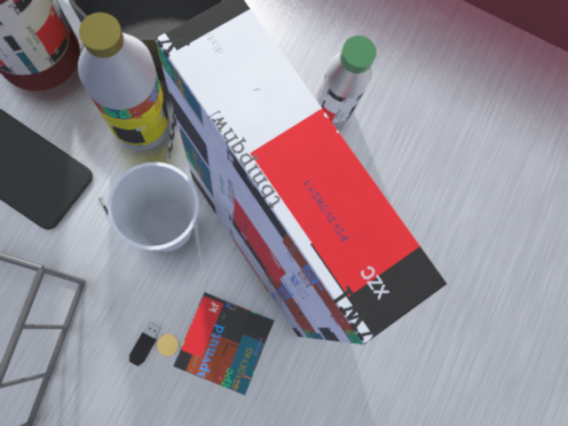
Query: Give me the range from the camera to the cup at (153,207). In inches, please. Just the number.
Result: 23.0
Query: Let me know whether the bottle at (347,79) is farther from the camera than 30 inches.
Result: no
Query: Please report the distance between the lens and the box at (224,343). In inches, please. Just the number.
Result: 19.4
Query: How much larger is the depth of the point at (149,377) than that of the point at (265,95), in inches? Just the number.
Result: 9.8
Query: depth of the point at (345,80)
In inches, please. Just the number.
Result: 20.5
